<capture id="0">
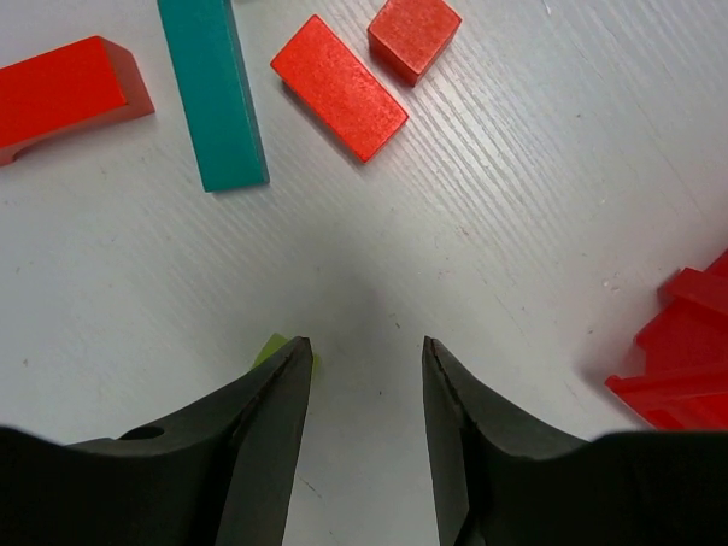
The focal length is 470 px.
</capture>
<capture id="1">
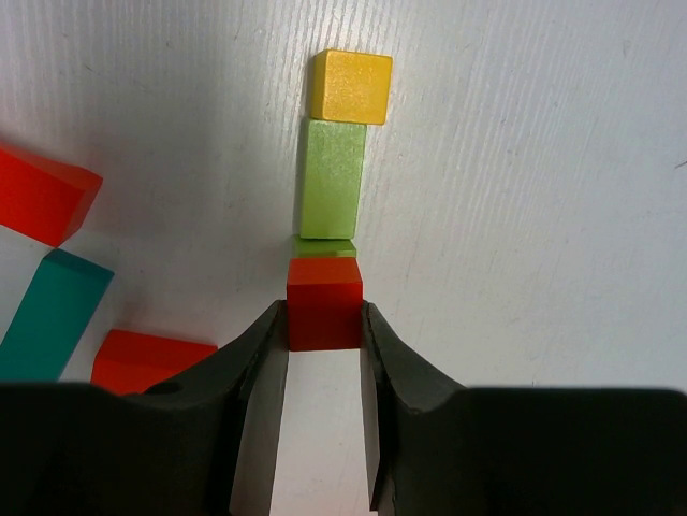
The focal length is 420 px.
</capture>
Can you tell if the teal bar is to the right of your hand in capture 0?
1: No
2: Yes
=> 1
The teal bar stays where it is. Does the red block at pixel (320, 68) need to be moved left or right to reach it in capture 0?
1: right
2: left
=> 2
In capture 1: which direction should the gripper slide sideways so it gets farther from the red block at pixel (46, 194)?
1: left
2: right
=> 2
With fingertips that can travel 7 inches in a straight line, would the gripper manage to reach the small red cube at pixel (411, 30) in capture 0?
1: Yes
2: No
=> 1
